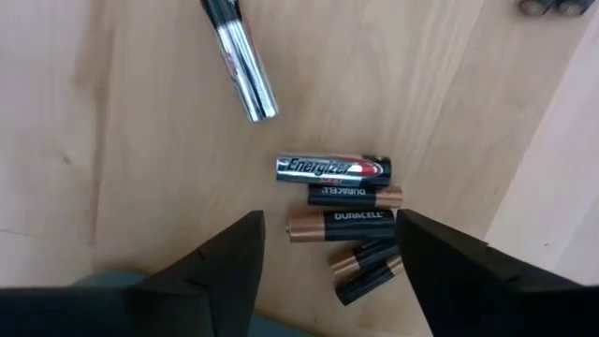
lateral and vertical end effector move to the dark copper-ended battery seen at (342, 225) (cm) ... 0.7 right, then 1.3 down
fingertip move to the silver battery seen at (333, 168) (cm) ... 0.2 right, then 1.2 up, then 2.2 forward
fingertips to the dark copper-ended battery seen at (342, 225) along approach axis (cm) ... 2.0
